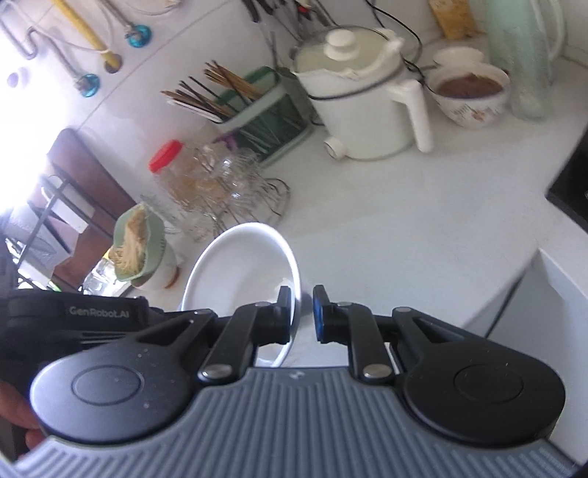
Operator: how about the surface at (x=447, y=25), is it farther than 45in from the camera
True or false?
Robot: false
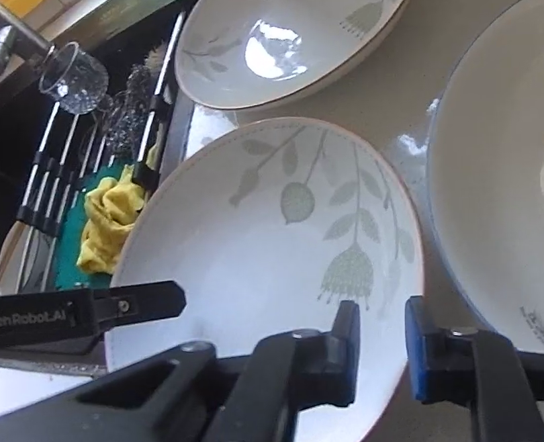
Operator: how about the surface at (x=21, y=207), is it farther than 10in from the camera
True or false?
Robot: true
